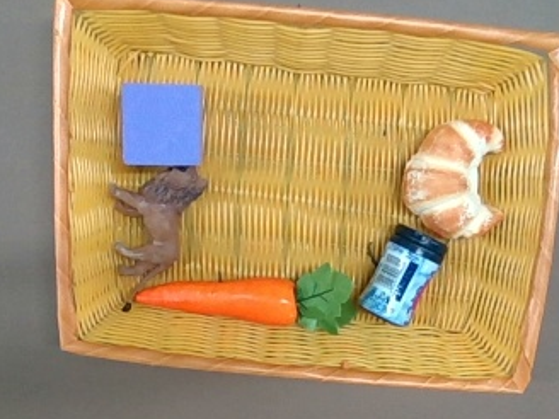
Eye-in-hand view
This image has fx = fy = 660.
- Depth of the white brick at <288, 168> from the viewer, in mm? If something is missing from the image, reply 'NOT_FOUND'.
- NOT_FOUND
- What's the depth of point <276, 218> in this frame, in mm?
- Point <276, 218> sits about 582 mm away.
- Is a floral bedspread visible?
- No.
- How far off is the yellow basket at <300, 60> from whoever took this picture, in mm? If something is missing from the image, reply 'NOT_FOUND'.
- Looks like 561 mm.
